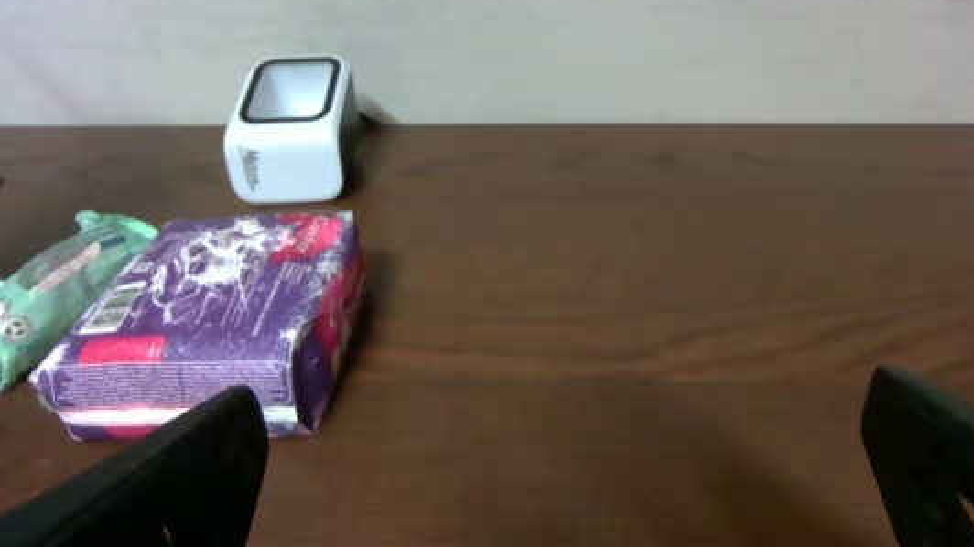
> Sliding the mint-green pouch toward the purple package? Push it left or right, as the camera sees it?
right
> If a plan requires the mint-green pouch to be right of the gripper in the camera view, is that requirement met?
no
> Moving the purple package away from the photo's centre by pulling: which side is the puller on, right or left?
left
